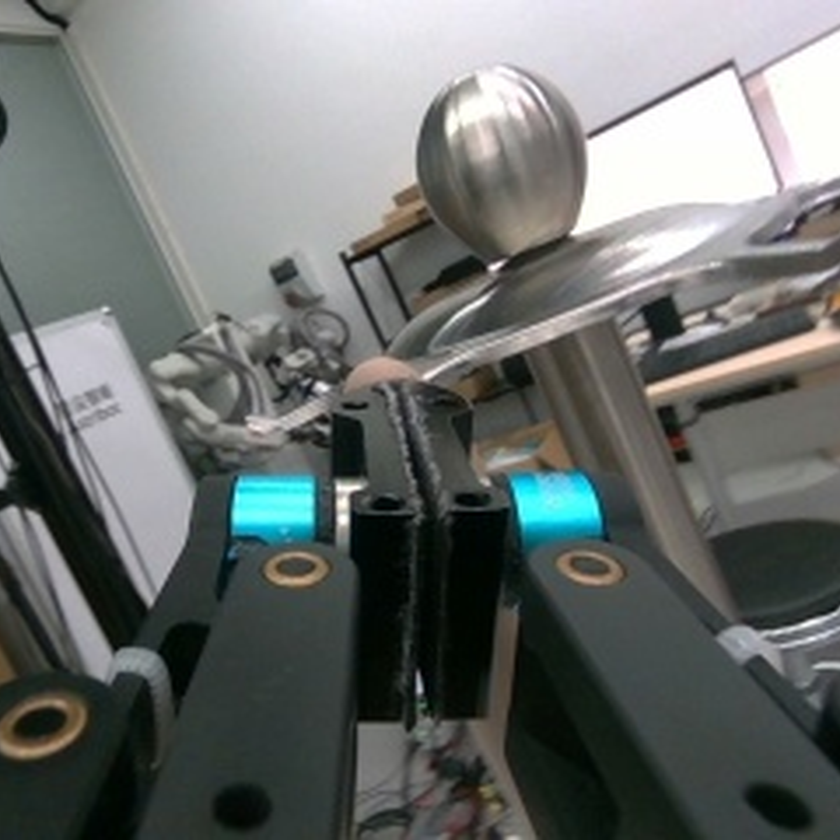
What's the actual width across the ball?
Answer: approximately 0.031 m
